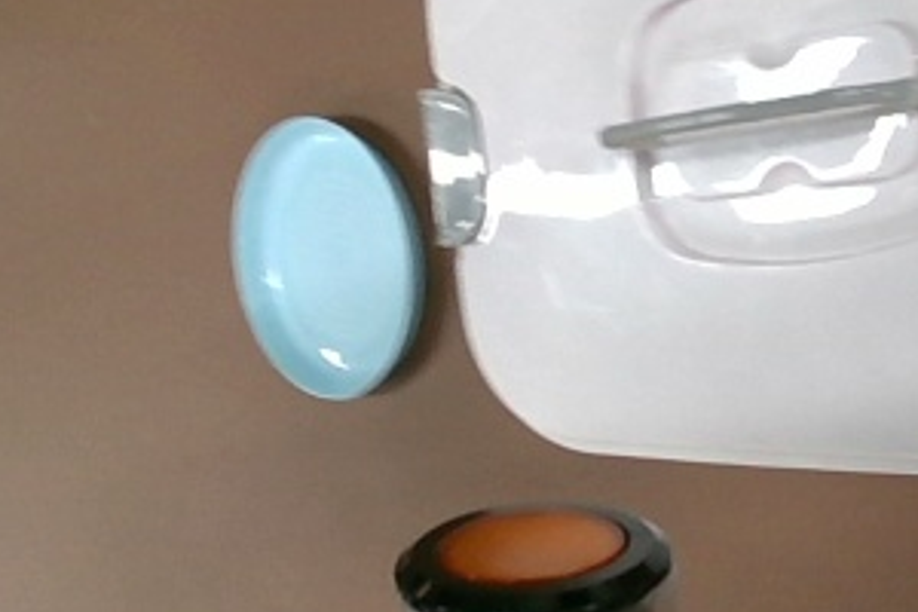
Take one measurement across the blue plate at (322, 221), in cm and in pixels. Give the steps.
Actual span ≈ 18.6 cm
Opposite edges: (328, 120), (328, 399)
Span in pixels = 399 − 120 = 279 px
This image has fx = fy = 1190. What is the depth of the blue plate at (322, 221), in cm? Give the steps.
Distance = focal length × actual span ÷ span in pixels = 1190 × 18.6 ÷ 279 = 79.3 cm
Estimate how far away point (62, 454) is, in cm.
108.5
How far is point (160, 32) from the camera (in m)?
0.89
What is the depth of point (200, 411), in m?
0.92
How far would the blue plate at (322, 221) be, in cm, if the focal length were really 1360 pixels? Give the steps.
Distance = focal length × actual span ÷ span in pixels = 1360 × 18.6 ÷ 279 = 90.7 cm
